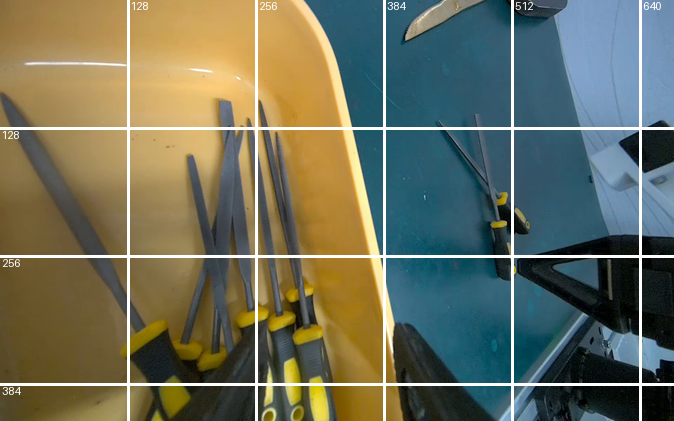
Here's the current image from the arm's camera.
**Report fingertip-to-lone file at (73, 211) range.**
128 millimetres

